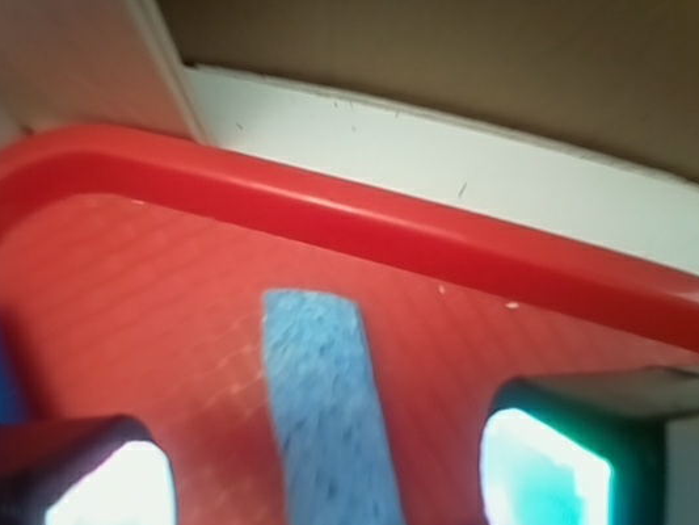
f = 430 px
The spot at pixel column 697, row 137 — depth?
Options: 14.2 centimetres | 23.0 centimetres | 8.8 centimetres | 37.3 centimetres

14.2 centimetres

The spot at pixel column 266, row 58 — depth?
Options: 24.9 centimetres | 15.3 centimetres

15.3 centimetres

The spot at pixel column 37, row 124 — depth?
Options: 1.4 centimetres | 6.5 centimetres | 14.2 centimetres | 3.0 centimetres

14.2 centimetres

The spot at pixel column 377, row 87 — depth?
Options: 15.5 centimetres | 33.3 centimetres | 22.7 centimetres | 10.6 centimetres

15.5 centimetres

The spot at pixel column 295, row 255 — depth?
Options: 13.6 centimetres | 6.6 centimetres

13.6 centimetres

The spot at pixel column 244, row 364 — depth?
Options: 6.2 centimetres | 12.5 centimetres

12.5 centimetres

